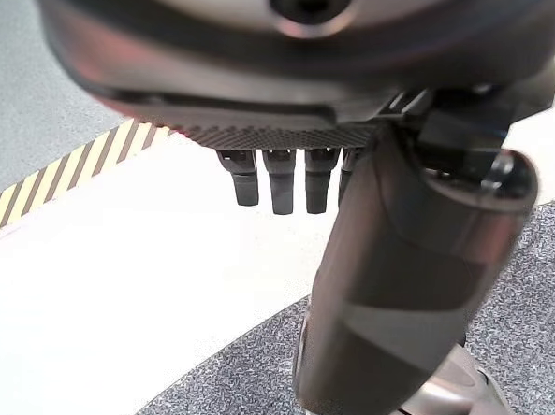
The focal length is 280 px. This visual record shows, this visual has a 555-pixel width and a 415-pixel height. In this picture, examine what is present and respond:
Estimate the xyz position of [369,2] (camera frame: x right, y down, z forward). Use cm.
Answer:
(1.4, -3.1, 4.3)

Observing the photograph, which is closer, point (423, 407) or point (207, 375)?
point (423, 407)

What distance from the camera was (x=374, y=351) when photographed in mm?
69

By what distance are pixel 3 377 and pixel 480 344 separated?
937 millimetres

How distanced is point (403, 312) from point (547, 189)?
58.0cm

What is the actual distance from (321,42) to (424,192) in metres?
0.03

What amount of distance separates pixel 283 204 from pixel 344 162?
0.08 meters

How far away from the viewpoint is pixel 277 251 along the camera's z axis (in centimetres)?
54.1

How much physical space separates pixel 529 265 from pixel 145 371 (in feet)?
2.32

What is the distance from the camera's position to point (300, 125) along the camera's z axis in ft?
0.23

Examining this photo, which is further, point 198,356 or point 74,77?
point 198,356

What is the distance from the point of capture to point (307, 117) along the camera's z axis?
0.06 meters

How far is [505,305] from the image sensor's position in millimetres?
432

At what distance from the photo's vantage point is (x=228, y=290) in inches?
21.67

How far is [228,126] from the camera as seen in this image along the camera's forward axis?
7.7cm

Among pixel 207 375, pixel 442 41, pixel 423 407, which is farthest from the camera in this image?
pixel 207 375

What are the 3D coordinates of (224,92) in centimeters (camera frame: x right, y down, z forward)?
(-1.0, -2.3, 5.7)

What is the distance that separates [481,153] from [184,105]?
2.35 inches

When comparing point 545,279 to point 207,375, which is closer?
point 545,279

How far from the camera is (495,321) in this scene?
0.43 meters

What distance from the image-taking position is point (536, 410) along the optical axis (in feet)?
1.31

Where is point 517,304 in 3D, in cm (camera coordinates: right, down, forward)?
(38.6, 15.6, 42.9)

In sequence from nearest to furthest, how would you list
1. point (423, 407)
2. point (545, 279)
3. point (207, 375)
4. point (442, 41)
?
point (442, 41), point (423, 407), point (545, 279), point (207, 375)
